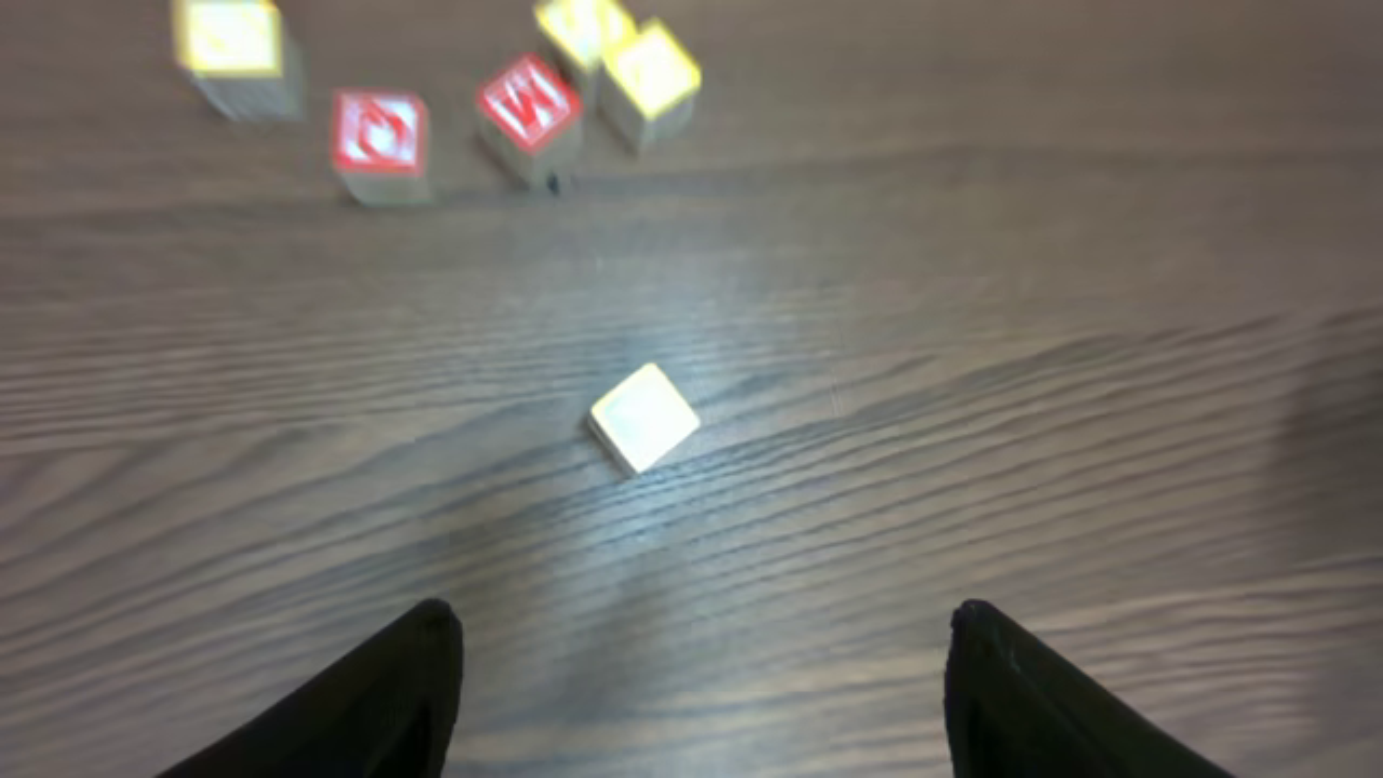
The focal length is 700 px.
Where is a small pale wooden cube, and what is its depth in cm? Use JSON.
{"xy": [651, 76], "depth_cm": 27.3}
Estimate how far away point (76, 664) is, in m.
0.23
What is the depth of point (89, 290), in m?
0.25
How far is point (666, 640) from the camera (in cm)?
27.1
